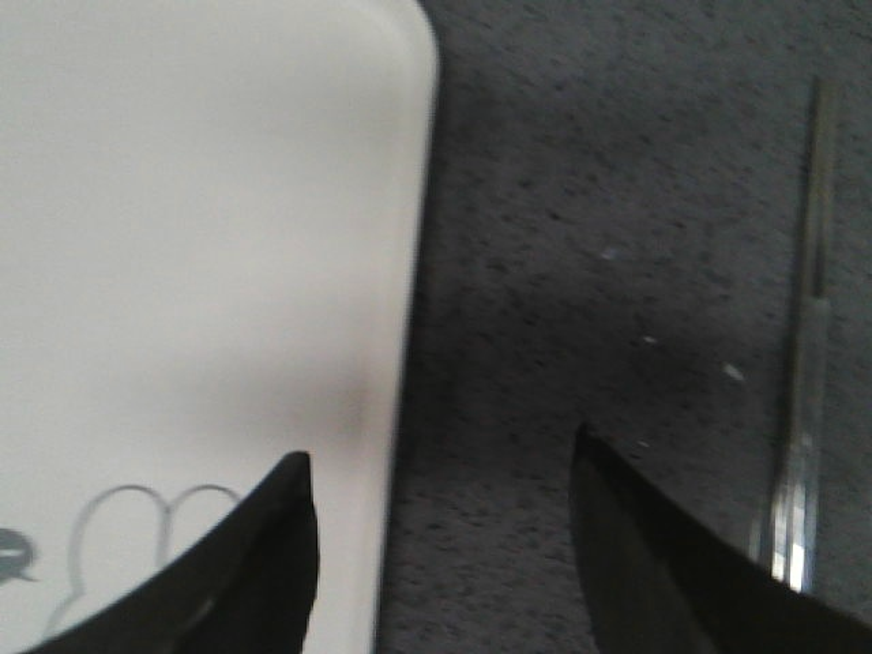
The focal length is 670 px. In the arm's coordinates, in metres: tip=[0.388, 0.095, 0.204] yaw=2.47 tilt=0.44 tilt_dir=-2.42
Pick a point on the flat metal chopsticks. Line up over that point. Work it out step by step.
Flat metal chopsticks: pixel (808, 339)
Going straight down, the gripper lands at: (423, 436)
Error right in the picture ≈ 0.128 m
Error up in the picture ≈ 0.027 m
Picture right, in the arm's axes = (cos(yaw), sin(yaw)) = (cos(2.47), sin(2.47)) = (-0.783, 0.622)
Picture up, in the arm's axes = (-sin(yaw), cos(yaw)) = (-0.622, -0.783)
Move = error right × picture right + error up × picture up = 0.128 × (-0.783, 0.622) + 0.027 × (-0.622, -0.783) = (-0.117, 0.058) m
Goal = tip + move = (0.388, 0.095) + (-0.117, 0.058) = (0.271, 0.153) m
Length of the move = √((-0.117)² + 0.058²) = 0.131 m
Lined up before the move (within 0.02 m)? 0.131 ≥ 0.02, so no
